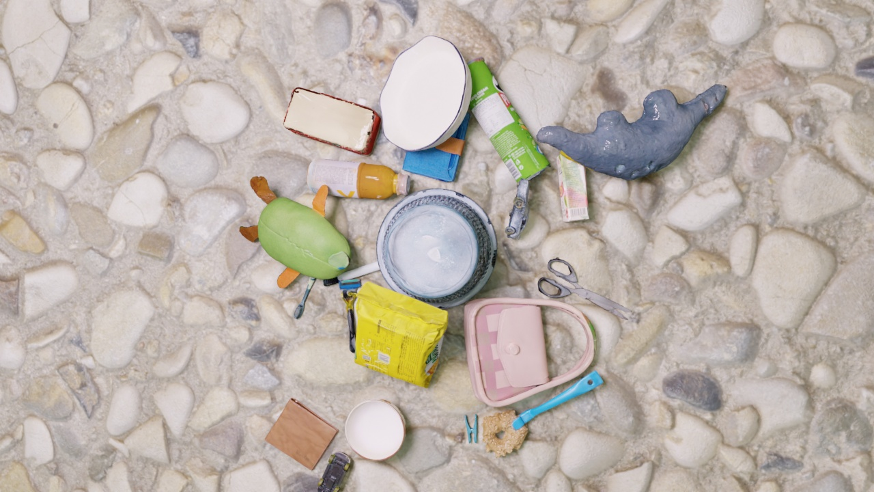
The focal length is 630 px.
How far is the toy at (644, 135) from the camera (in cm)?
107.7
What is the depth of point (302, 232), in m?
1.127
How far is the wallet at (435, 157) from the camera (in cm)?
116.5
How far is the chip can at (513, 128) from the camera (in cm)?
112.9
